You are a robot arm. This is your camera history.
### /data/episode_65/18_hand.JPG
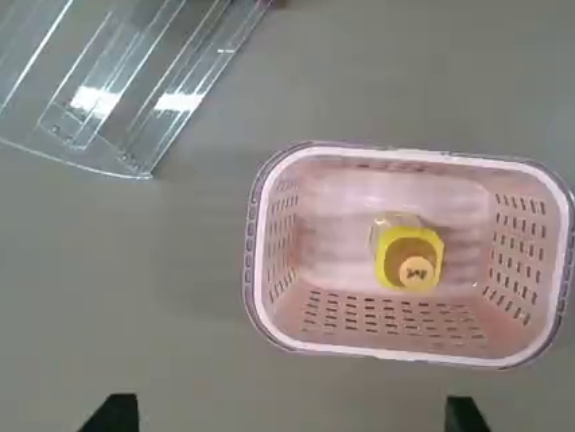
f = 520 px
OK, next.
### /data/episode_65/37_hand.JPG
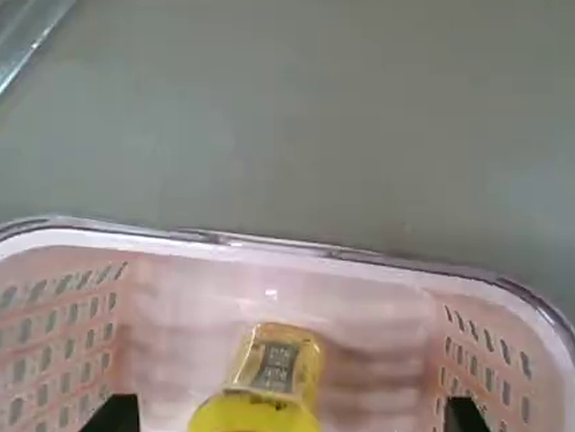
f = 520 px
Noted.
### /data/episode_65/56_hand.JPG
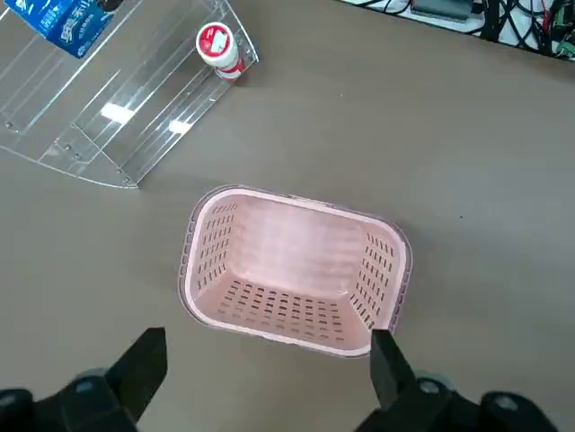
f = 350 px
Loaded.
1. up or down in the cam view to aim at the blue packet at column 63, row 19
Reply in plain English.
I'd say up.
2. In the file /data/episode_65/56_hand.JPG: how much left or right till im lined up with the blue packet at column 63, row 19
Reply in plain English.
Looks like 22.9 cm left.
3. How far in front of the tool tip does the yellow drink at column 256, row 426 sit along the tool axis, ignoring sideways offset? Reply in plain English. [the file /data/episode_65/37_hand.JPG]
Approx. 6.0 cm.
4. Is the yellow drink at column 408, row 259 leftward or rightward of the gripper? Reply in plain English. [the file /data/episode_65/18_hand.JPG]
Right, I think.
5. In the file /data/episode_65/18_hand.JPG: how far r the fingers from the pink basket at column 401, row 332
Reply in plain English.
Close to 41.0 cm.
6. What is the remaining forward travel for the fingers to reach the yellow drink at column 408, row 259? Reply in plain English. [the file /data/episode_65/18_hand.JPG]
Something like 28.0 cm.
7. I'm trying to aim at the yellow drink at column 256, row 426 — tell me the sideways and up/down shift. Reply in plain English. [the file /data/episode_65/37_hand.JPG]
You'd go 2.1 cm left and 3.9 cm down.
